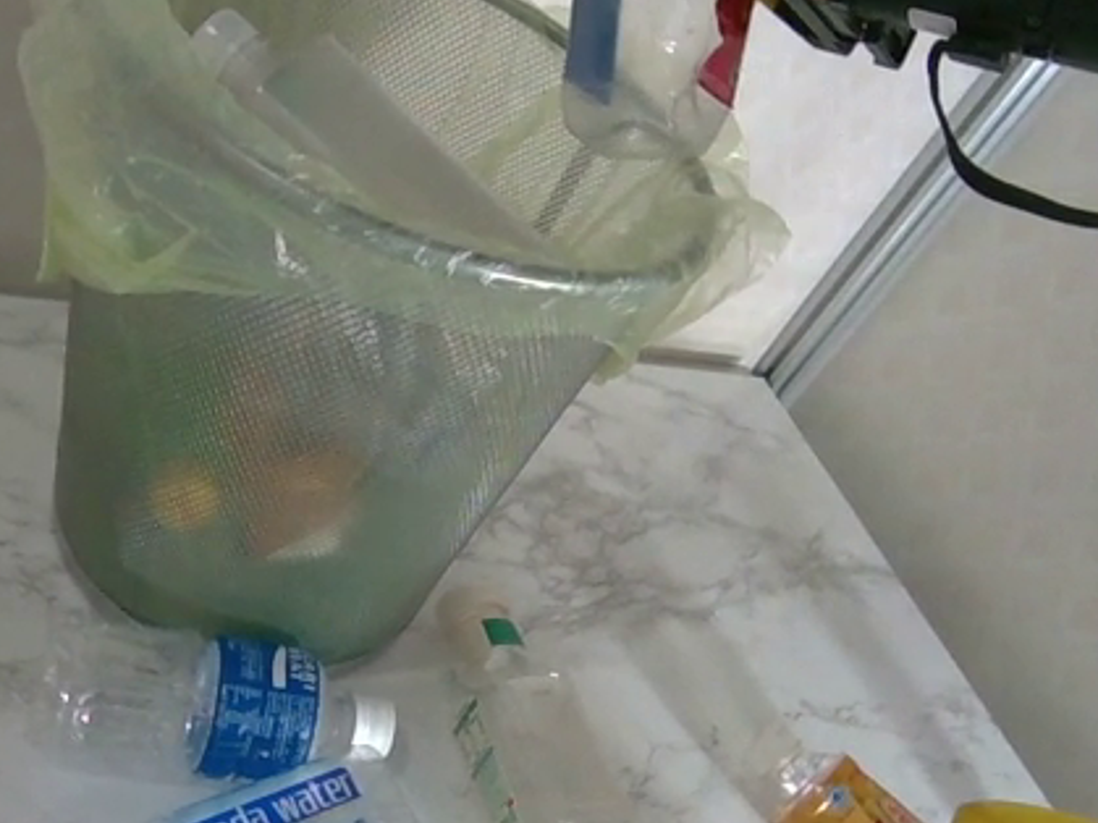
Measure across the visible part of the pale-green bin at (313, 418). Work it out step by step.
Actual size ≈ 24.9 cm
Edge pixels: (40, 16), (512, 478)
Size in pixels = √((512 - 40)² + (478 - 16)²) = 660 px
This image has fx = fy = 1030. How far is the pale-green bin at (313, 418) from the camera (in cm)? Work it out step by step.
Depth = focal length × actual size / size in pixels = 1030 × 24.9 / 660 = 38.9 cm
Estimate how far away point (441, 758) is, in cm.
53.9
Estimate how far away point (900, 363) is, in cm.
90.3
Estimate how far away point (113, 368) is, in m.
0.411
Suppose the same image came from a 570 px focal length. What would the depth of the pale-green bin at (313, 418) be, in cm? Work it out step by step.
Depth = focal length × actual size / size in pixels = 570 × 24.9 / 660 = 21.5 cm
